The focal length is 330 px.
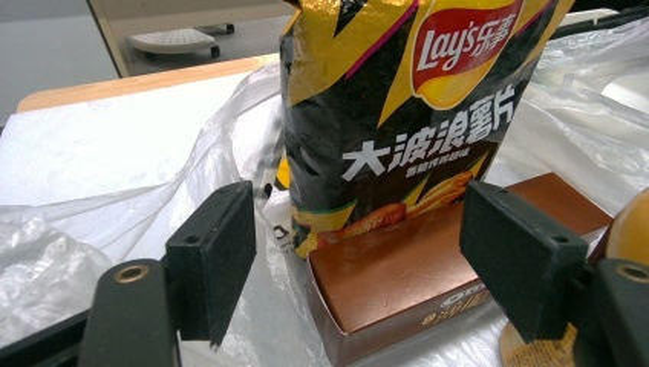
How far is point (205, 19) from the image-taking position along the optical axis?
130.0 cm

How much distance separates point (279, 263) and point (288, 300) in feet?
0.087

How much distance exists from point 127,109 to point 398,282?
1.135ft

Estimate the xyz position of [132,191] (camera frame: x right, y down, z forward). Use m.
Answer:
(-0.161, 0.007, 0.276)

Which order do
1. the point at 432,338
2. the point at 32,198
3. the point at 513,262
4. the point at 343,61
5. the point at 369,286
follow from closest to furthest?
the point at 513,262 → the point at 343,61 → the point at 369,286 → the point at 432,338 → the point at 32,198

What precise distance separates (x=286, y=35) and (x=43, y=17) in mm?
1353

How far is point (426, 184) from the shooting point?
0.602 feet

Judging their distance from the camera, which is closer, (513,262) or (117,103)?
(513,262)

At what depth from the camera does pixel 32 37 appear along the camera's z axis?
3.462 ft

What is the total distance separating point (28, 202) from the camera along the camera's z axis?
0.263 metres

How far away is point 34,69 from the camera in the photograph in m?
1.107

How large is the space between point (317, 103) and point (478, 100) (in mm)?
86

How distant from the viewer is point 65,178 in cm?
28.4

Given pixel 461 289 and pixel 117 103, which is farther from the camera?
pixel 117 103

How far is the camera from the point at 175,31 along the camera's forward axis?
1.711 m

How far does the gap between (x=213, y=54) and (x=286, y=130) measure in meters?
1.841

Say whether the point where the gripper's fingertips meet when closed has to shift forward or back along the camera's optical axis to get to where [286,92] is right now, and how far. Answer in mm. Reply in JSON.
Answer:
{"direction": "forward", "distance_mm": 23}

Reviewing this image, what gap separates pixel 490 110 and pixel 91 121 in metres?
0.372

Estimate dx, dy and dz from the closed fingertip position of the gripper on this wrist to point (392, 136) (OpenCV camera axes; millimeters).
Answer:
(19, -28, 29)

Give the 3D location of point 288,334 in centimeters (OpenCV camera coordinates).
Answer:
(-2.2, 8.9, 19.5)

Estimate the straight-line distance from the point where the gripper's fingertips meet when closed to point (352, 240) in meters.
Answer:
0.075

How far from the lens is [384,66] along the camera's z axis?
4.74 inches

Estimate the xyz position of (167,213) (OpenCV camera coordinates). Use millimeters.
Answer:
(-124, 23, 261)

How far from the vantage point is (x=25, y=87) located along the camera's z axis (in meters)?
1.126

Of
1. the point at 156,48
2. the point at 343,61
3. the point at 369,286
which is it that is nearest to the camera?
the point at 343,61

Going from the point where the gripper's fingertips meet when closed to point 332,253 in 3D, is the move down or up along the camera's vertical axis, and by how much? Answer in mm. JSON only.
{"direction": "down", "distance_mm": 30}

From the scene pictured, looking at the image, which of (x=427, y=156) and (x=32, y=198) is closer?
(x=427, y=156)
